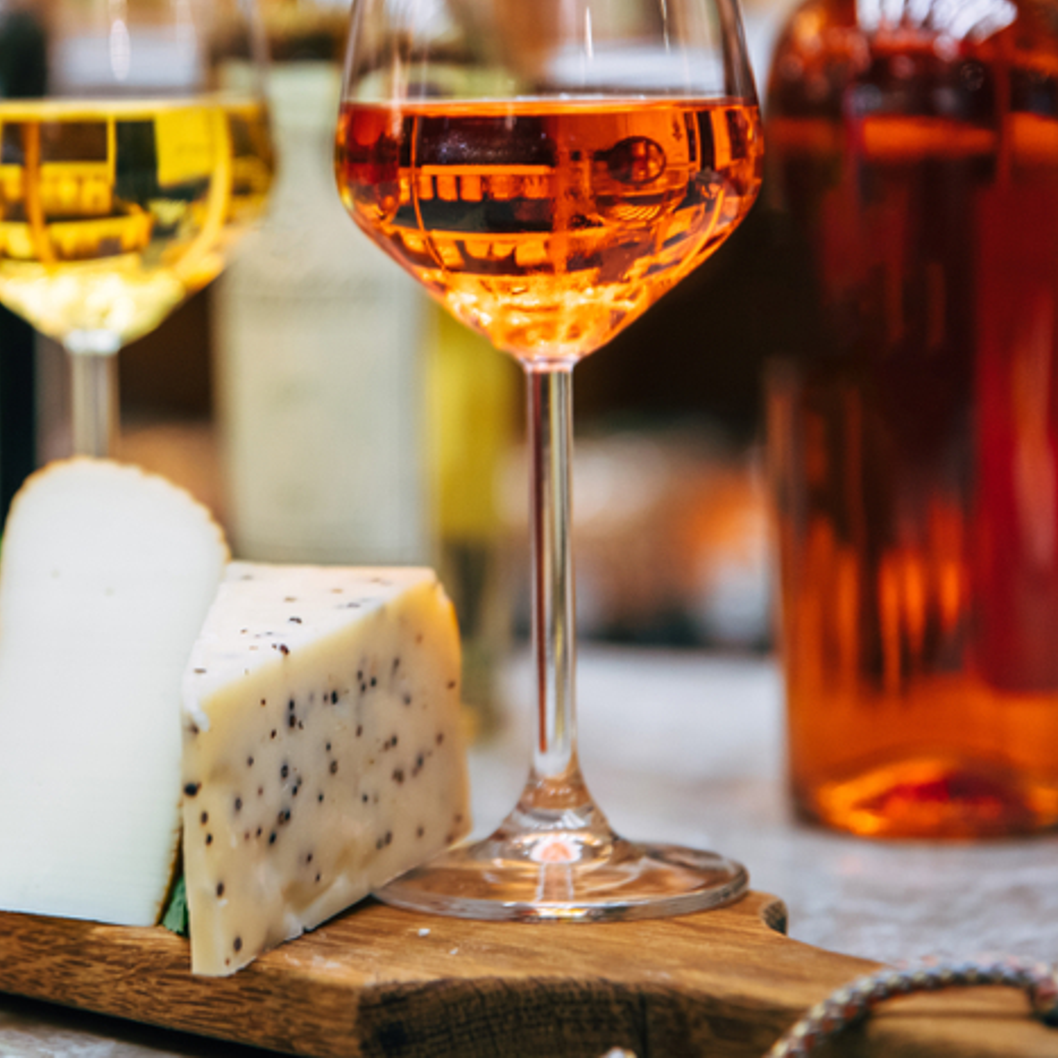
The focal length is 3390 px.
Need depth of the cheese with black peppercorn at pixel column 313, row 751 from the camera. [cm] Reply in plain English. The cheese with black peppercorn at pixel column 313, row 751 appears at a camera distance of 66.8 cm.
Need depth of the white wine glass at pixel column 547, row 175 from the camera. [cm] Reply in plain English. The white wine glass at pixel column 547, row 175 appears at a camera distance of 67.2 cm.
Need depth of point column 218, row 139 from the camera. [cm] Reply in plain English. Point column 218, row 139 appears at a camera distance of 77.0 cm.
Need depth of point column 82, row 610 from the camera. [cm] Reply in plain English. Point column 82, row 610 appears at a camera distance of 68.6 cm.
Need depth of point column 846, row 529 from the camera. [cm] Reply in plain English. Point column 846, row 529 appears at a camera distance of 77.8 cm.
Need depth of point column 1036, row 678 from the camera. [cm] Reply in plain English. Point column 1036, row 678 appears at a camera distance of 77.7 cm.
Straight-line distance, the white wine glass at pixel column 547, row 175 to the cheese with black peppercorn at pixel column 313, row 751? [cm] Reply in plain English. In the real scene, the white wine glass at pixel column 547, row 175 and the cheese with black peppercorn at pixel column 313, row 751 are separated by 12.3 cm, point to point.
